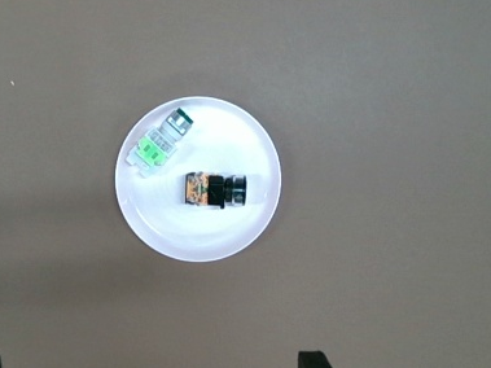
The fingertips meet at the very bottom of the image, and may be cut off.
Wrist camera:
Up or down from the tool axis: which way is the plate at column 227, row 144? Up.
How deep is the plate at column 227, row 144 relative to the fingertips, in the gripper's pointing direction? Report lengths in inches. Around 16.2 in.
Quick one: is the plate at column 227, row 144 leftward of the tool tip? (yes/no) No.
